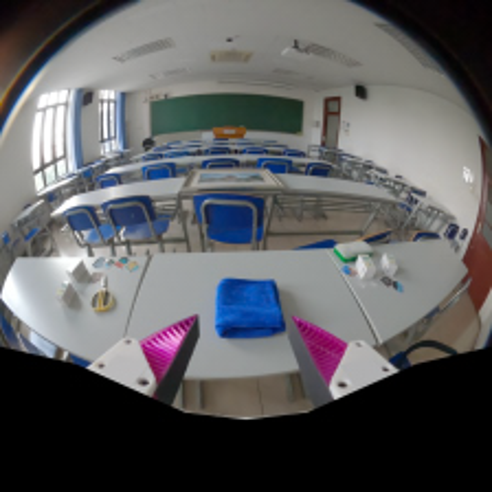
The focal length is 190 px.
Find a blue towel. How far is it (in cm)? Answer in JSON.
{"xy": [242, 308], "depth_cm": 39.7}
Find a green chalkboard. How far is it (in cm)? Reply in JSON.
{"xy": [205, 110], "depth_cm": 535.7}
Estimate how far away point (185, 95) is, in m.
4.836
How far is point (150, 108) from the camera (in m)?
4.775
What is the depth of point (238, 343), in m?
0.370
